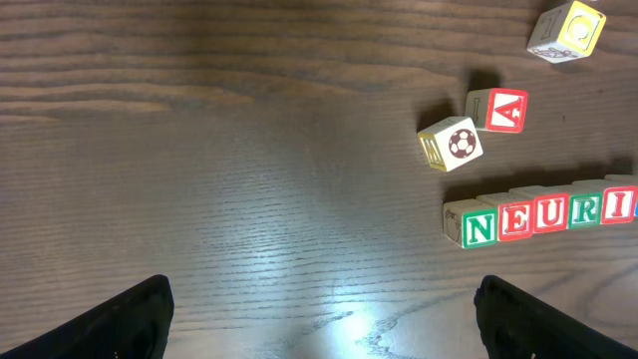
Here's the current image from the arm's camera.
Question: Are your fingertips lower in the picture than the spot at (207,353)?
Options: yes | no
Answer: no

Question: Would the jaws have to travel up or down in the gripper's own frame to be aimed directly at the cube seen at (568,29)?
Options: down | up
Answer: up

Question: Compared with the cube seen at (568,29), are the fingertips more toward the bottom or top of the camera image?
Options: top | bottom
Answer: bottom

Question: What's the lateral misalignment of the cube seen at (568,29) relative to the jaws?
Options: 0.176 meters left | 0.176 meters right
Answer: 0.176 meters right

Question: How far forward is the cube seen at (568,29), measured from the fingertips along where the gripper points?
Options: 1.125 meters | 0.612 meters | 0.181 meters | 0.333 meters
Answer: 0.181 meters

